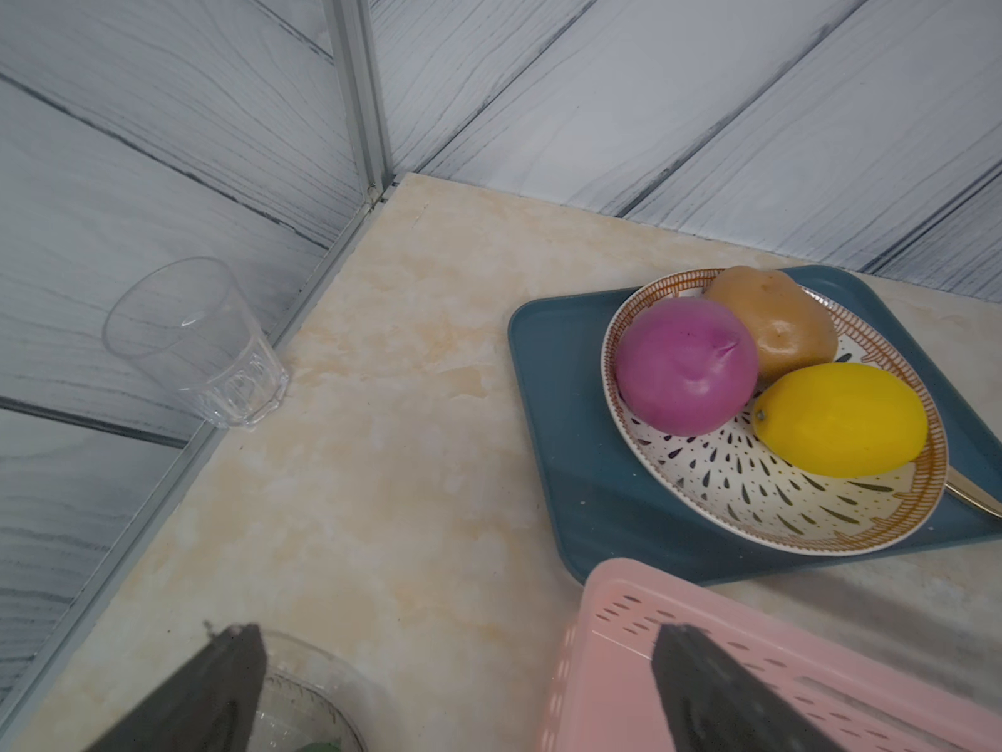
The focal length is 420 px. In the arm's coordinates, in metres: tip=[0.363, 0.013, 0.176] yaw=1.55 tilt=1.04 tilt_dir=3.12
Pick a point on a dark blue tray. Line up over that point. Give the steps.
Dark blue tray: pixel (558, 390)
Going straight down, the gripper lands at: (440, 655)
Offset right in the picture: about 0.091 m
Offset up in the picture: about 0.161 m
Picture right, in the arm's axes = (cos(yaw), sin(yaw)) = (cos(1.55), sin(1.55)) = (0.021, 1.000)
Picture up, in the arm's axes = (-sin(yaw), cos(yaw)) = (-1.000, 0.021)
Move = offset right * picture right + offset up * picture up = 0.091 * (0.021, 1.000) + 0.161 * (-1.000, 0.021) = (-0.159, 0.094) m
Target = tip + move = (0.363, 0.013) + (-0.159, 0.094) = (0.204, 0.107) m
Length of the move = sqrt((-0.159)^2 + 0.094^2) = 0.185 m
Lined up already (within 0.02 m)? 0.185 >= 0.02, so no
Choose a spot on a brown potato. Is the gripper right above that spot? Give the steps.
Brown potato: pixel (774, 318)
Going straight down, the gripper lands at: (440, 655)
Offset right in the picture: about 0.215 m
Offset up in the picture: about 0.169 m
Picture right, in the arm's axes = (cos(yaw), sin(yaw)) = (cos(1.55), sin(1.55)) = (0.021, 1.000)
Picture up, in the arm's axes = (-sin(yaw), cos(yaw)) = (-1.000, 0.021)
Move = offset right * picture right + offset up * picture up = 0.215 * (0.021, 1.000) + 0.169 * (-1.000, 0.021) = (-0.164, 0.219) m
Target = tip + move = (0.363, 0.013) + (-0.164, 0.219) = (0.199, 0.232) m
Length of the move = sqrt((-0.164)^2 + 0.219^2) = 0.274 m
Lined up (within 0.02 m)? 0.274 >= 0.02, so no
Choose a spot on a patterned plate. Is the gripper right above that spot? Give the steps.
Patterned plate: pixel (743, 487)
Going straight down, the gripper lands at: (440, 655)
Offset right in the picture: about 0.194 m
Offset up in the picture: about 0.085 m
Picture right, in the arm's axes = (cos(yaw), sin(yaw)) = (cos(1.55), sin(1.55)) = (0.021, 1.000)
Picture up, in the arm's axes = (-sin(yaw), cos(yaw)) = (-1.000, 0.021)
Move = offset right * picture right + offset up * picture up = 0.194 * (0.021, 1.000) + 0.085 * (-1.000, 0.021) = (-0.081, 0.196) m
Target = tip + move = (0.363, 0.013) + (-0.081, 0.196) = (0.282, 0.209) m
Length of the move = sqrt((-0.081)^2 + 0.196^2) = 0.212 m
Lined up (within 0.02 m)? 0.212 >= 0.02, so no
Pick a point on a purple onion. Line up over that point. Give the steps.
Purple onion: pixel (687, 365)
Going straight down, the gripper lands at: (440, 655)
Offset right in the picture: about 0.144 m
Offset up in the picture: about 0.133 m
Picture right, in the arm's axes = (cos(yaw), sin(yaw)) = (cos(1.55), sin(1.55)) = (0.021, 1.000)
Picture up, in the arm's axes = (-sin(yaw), cos(yaw)) = (-1.000, 0.021)
Move = offset right * picture right + offset up * picture up = 0.144 * (0.021, 1.000) + 0.133 * (-1.000, 0.021) = (-0.130, 0.147) m
Target = tip + move = (0.363, 0.013) + (-0.130, 0.147) = (0.233, 0.160) m
Length of the move = sqrt((-0.130)^2 + 0.147^2) = 0.196 m
Lined up already (within 0.02 m)? 0.196 >= 0.02, so no
